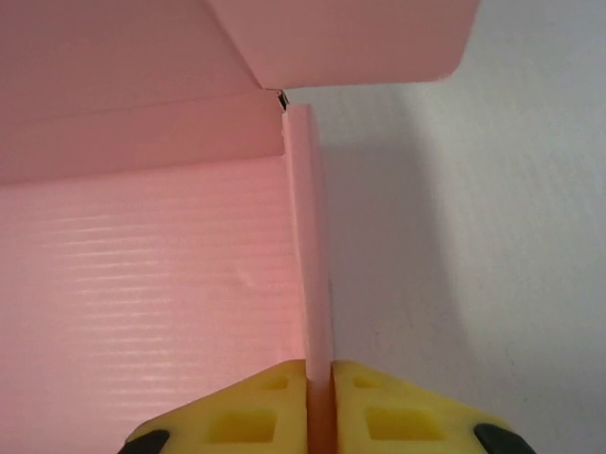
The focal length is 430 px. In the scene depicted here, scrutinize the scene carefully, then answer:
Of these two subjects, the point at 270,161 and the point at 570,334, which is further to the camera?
the point at 270,161

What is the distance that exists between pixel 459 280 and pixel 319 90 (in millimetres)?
63

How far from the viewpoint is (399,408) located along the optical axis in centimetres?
7.2

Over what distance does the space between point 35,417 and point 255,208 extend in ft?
0.301

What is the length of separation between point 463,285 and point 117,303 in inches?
3.85

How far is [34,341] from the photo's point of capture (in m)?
0.132

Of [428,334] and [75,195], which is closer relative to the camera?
[428,334]

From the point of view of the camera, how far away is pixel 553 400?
10.2cm

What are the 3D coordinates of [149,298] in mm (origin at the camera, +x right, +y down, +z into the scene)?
(-45, 21, 127)

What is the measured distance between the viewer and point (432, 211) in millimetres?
110

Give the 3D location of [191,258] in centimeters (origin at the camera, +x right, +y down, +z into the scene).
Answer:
(-3.2, 0.9, 12.5)

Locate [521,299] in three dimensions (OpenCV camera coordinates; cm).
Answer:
(5.4, 1.8, 10.4)

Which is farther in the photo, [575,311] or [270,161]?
[270,161]

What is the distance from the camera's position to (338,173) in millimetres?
117

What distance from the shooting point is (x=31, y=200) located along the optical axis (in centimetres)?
13.3

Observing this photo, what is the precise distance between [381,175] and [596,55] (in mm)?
58

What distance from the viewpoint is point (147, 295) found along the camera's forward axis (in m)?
0.127

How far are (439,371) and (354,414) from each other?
0.050 m

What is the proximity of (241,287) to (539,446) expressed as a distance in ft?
0.278

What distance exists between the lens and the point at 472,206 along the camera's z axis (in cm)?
10.7

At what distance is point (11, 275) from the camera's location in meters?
0.133
